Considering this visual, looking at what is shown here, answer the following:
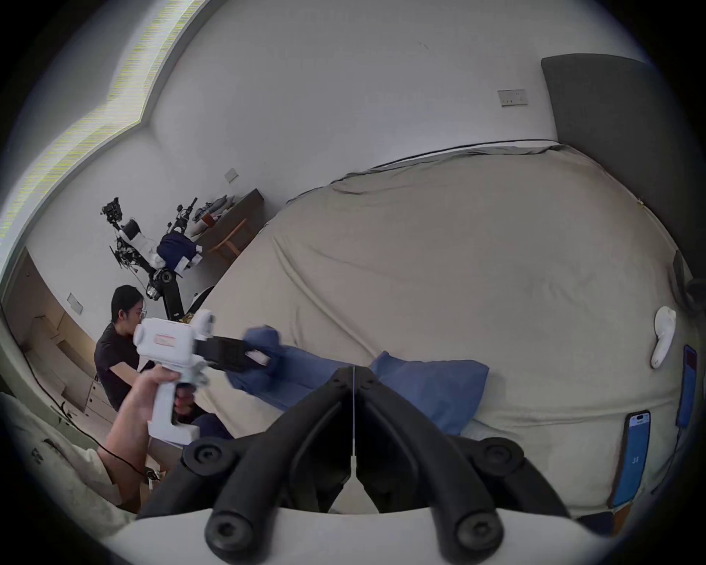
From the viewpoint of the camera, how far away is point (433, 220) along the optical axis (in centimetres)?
55.8

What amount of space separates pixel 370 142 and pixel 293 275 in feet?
3.163

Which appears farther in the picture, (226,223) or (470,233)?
(226,223)

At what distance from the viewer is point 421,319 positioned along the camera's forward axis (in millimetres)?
370

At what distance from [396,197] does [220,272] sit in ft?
5.088

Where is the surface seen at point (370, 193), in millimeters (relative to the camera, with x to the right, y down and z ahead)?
(79, -414, 909)

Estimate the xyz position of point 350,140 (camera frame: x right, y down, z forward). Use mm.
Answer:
(-13, -878, 1102)

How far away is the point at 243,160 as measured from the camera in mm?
1387

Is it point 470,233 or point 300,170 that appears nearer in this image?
point 470,233

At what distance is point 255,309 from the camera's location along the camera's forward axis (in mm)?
644

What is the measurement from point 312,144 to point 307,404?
1497 mm

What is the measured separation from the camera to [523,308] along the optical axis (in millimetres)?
282

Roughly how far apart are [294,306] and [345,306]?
16.4 cm

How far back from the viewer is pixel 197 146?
52.04 inches

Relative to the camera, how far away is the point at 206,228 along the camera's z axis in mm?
1368

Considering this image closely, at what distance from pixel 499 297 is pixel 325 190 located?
4.023 feet

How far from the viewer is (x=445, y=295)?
0.379 m

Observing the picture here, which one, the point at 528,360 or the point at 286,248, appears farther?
the point at 286,248

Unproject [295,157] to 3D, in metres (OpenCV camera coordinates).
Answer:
(-0.408, -0.897, 1.288)

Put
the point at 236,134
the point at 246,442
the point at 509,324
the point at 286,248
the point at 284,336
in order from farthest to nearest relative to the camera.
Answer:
the point at 236,134 → the point at 286,248 → the point at 284,336 → the point at 509,324 → the point at 246,442

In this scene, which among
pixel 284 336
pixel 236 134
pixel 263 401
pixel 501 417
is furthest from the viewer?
pixel 236 134

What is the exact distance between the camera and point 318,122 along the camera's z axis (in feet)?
3.438

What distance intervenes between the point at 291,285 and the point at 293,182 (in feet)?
3.815
